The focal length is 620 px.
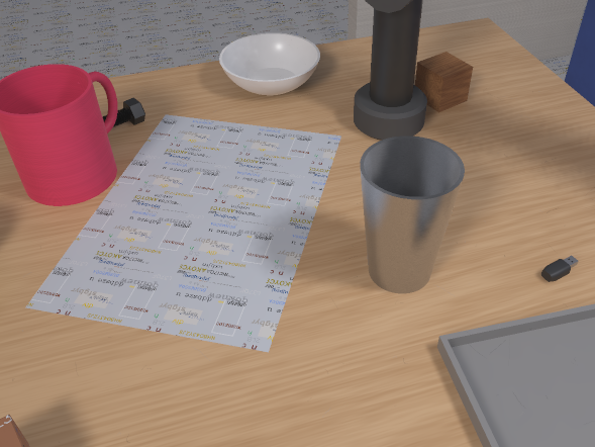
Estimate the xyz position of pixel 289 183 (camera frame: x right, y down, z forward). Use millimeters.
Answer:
(-8, -41, 634)

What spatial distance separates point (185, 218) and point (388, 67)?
257 millimetres

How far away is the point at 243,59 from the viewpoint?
2.602 ft

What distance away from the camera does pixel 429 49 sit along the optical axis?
2.745 ft

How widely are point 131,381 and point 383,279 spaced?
0.700 ft

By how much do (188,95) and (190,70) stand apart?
0.204ft

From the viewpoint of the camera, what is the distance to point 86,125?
58.4 centimetres

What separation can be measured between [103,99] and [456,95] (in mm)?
423

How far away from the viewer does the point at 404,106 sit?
67.0 centimetres

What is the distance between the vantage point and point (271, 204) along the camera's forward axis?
0.611 m

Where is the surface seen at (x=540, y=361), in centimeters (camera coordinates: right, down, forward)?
(18.4, 10.4, 46.4)

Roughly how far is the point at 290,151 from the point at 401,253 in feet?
0.771

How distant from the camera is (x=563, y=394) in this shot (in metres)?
0.443

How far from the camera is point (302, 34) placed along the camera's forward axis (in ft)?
8.458

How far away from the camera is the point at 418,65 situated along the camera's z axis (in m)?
0.720

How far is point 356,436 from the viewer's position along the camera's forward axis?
42.9cm

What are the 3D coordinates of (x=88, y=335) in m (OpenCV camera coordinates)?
(-0.167, 0.089, 0.502)

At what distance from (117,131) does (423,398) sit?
45.8 cm
